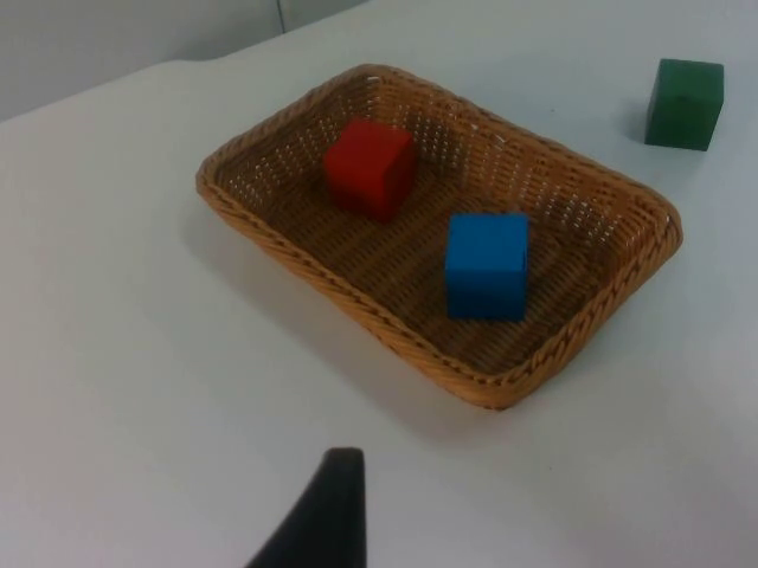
(1) If both were equally far from the lens, would the red cube at column 370, row 166 block more of the view behind it than the wicker basket at column 604, row 230?
Solution: No.
(2) On a slide of this picture viewed from its printed side, which way from the blue cube at column 488, row 245 is the green cube at column 688, row 94, left or right?
Solution: Right.
(3) If the green cube at column 688, row 94 and the red cube at column 370, row 166 were accidentally swapped, on which side of the red cube at column 370, row 166 would the green cube at column 688, row 94 then be, right or left?
Solution: Left.
(4) To drag the blue cube at column 488, row 245 away from the red cube at column 370, row 166, should I pull it rightward in the picture?
Solution: Yes.
(5) If a loop walks image rows from top to bottom, which of the green cube at column 688, row 94 or the blue cube at column 488, row 245 does it hit first?
Solution: The green cube.
